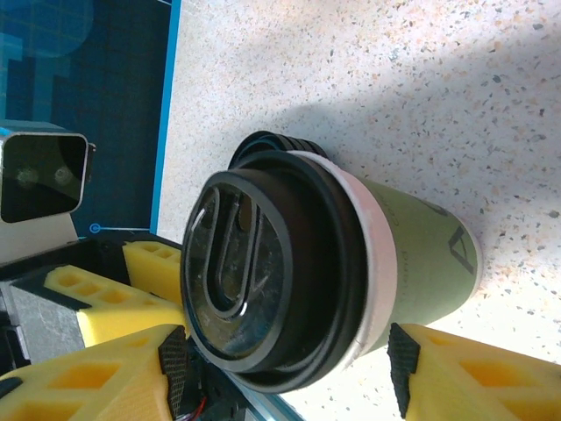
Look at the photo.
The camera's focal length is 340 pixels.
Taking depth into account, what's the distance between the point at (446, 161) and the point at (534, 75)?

Around 0.056 m.

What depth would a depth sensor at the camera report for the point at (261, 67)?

Around 0.359 m.

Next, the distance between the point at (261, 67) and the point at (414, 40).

Around 0.183 m.

